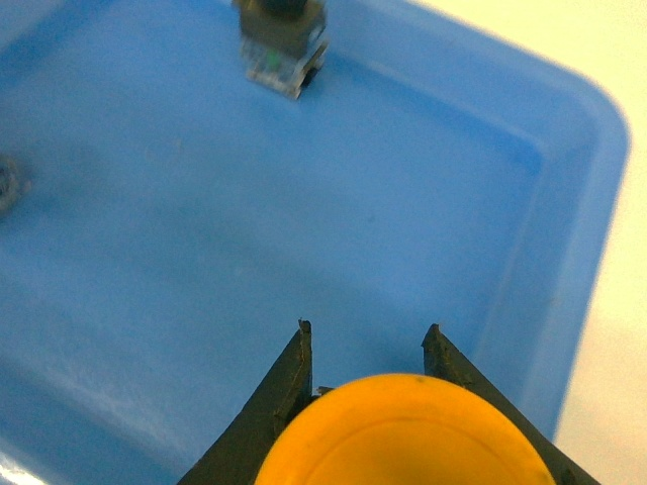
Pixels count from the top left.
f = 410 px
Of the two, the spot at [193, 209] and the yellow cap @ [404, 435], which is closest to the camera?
The yellow cap @ [404, 435]
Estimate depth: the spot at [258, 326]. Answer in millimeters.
168 mm
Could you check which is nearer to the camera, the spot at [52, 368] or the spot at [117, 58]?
The spot at [52, 368]
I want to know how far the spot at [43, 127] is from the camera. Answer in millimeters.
195 mm
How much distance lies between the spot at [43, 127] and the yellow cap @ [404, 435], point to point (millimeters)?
220 mm
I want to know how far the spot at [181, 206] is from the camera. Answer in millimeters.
185 mm
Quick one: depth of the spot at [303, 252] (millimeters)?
183 mm
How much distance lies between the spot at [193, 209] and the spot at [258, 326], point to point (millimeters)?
62 mm
